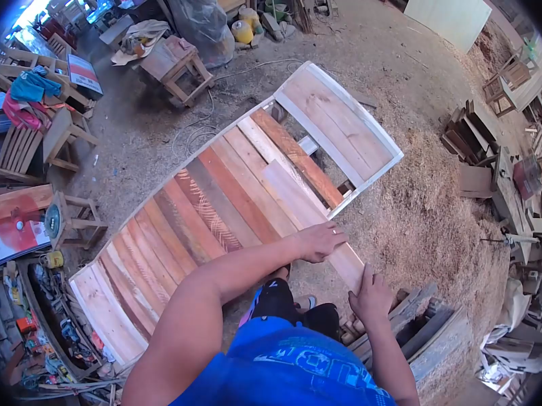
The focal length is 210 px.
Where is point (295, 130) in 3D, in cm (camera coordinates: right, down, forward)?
(16.5, -48.0, 131.4)

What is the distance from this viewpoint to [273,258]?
418 mm

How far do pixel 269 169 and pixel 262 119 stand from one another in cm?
32.2

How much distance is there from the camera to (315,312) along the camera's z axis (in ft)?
2.475

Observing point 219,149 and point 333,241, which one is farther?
point 219,149

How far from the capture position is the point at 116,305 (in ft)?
2.692

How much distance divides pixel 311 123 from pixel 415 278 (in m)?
1.150

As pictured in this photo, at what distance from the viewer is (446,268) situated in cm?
92.1

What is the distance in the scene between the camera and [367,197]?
4.109 feet

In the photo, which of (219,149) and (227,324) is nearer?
(219,149)

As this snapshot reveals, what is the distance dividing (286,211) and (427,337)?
800mm

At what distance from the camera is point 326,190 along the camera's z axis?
851 mm

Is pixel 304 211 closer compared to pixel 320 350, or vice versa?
pixel 320 350

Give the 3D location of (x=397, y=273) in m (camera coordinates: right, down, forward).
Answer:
(0.828, 0.460, 1.117)

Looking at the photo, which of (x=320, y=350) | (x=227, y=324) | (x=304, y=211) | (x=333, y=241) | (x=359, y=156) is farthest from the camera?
(x=227, y=324)

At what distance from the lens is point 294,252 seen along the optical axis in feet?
1.468

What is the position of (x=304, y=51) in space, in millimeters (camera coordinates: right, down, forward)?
(284, -1307, 1424)

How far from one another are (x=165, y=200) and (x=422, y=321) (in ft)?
4.704

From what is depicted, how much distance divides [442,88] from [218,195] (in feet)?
8.322

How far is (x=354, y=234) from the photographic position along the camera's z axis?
1.237 m

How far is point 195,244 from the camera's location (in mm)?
840

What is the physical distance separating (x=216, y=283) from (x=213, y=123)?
4.237 ft

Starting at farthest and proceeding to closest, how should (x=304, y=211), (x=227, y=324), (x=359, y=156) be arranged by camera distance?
1. (x=227, y=324)
2. (x=359, y=156)
3. (x=304, y=211)
